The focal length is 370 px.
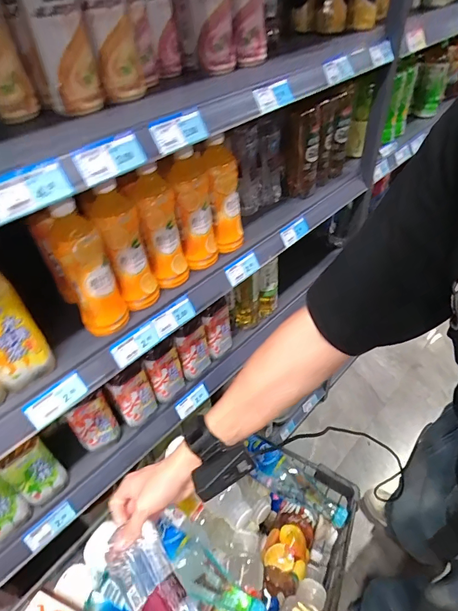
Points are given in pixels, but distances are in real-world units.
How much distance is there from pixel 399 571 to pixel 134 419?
104.1 cm

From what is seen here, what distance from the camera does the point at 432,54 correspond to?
1.07 metres

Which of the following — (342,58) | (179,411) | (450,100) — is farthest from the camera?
(450,100)

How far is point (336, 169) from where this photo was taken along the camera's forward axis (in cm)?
91.2

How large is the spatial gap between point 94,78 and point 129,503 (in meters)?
0.55

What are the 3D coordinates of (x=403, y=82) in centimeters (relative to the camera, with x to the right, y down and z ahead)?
(44.8, -56.9, 95.3)

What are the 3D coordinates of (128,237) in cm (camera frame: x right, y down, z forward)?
(-14.4, -9.7, 53.3)

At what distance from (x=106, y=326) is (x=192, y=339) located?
209 mm

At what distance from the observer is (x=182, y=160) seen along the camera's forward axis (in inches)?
23.12

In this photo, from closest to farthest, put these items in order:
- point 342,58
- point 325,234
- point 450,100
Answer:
point 342,58 → point 325,234 → point 450,100

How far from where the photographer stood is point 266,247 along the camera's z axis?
0.73 meters

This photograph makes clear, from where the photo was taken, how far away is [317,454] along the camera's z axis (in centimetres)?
143.8

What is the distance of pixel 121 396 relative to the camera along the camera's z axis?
651mm

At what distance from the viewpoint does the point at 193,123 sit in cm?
47.4

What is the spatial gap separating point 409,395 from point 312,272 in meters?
0.95

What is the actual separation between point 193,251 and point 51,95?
0.30 meters

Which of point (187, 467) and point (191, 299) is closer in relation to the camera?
point (187, 467)

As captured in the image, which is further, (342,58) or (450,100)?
(450,100)

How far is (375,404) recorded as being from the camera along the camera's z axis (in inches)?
66.43

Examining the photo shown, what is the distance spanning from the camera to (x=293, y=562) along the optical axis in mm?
572

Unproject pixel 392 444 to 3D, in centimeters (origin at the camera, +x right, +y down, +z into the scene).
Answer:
(63.8, 54.2, 144.9)

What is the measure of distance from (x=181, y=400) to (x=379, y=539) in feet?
3.10

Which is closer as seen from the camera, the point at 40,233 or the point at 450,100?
the point at 40,233
